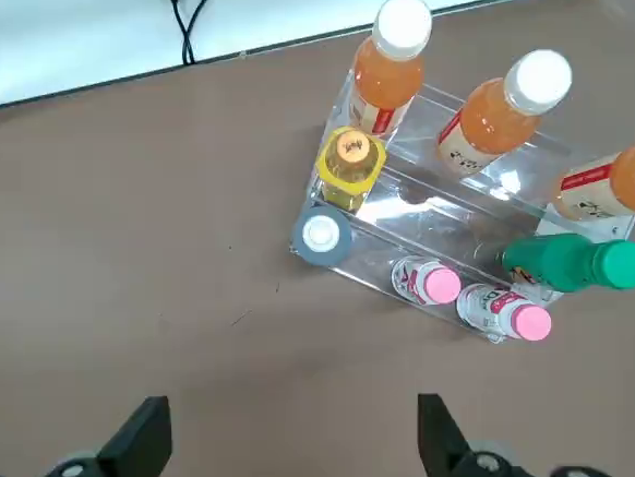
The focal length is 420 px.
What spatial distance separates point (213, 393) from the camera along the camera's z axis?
2.207 ft

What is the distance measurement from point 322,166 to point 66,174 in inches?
19.98

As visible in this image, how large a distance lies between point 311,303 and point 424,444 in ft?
1.802

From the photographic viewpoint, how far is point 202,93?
2.279 ft

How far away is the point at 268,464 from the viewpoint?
2.179 ft

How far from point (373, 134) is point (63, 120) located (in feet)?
1.792

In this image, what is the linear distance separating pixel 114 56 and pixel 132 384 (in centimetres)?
54.1

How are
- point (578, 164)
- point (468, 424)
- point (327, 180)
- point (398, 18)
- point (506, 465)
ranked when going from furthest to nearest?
1. point (468, 424)
2. point (578, 164)
3. point (327, 180)
4. point (398, 18)
5. point (506, 465)

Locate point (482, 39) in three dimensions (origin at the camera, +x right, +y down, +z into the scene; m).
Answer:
(0.263, -0.316, 0.674)

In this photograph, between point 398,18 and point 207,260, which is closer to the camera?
point 398,18

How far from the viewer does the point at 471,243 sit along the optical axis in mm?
584

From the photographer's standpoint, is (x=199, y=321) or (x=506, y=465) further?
(x=199, y=321)

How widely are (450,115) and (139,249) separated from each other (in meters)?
0.512

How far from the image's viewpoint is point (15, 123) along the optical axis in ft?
2.322

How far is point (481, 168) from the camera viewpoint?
17.12 inches

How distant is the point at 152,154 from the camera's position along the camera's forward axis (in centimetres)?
69.4

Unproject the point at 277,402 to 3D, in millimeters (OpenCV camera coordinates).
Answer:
(-64, 262, 668)

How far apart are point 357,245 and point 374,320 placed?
123 mm

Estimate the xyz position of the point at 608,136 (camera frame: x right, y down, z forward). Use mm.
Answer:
(457, -159, 658)

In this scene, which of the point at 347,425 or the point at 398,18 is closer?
the point at 398,18

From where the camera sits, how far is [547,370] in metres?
0.651

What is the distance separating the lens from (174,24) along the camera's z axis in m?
0.701

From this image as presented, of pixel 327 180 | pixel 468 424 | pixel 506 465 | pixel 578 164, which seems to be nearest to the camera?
pixel 506 465
